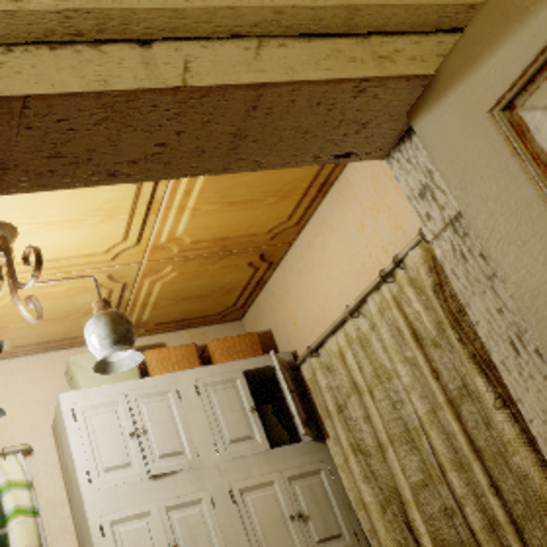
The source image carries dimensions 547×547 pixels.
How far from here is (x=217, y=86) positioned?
107cm

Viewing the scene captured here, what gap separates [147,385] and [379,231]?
51.2 inches

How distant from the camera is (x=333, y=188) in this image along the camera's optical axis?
3.08m

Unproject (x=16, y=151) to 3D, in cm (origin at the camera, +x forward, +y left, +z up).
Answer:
(99, 42, 20)

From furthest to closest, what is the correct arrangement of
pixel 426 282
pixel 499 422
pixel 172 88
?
pixel 426 282 > pixel 499 422 > pixel 172 88

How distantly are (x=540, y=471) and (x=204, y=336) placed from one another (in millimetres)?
2218

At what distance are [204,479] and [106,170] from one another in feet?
7.00

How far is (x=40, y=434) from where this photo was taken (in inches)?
125

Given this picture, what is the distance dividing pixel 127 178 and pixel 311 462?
2.35 metres

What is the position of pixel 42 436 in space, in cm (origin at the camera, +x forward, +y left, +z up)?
(316, 126, -89)

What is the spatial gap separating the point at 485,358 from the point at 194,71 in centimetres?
152

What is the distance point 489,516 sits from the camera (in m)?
2.33

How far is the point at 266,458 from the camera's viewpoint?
3.09 meters

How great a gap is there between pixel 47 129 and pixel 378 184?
6.50 feet

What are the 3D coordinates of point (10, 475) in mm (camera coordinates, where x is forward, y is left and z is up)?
(2881, 1325, -1023)

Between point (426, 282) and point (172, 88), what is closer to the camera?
point (172, 88)

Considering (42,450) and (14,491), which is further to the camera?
(42,450)

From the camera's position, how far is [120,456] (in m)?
2.80

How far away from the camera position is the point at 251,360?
3.36 meters

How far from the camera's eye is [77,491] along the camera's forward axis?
2748 millimetres

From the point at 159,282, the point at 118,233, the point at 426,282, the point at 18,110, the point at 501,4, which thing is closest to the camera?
the point at 18,110

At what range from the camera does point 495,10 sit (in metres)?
1.16

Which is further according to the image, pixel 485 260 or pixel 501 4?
pixel 485 260
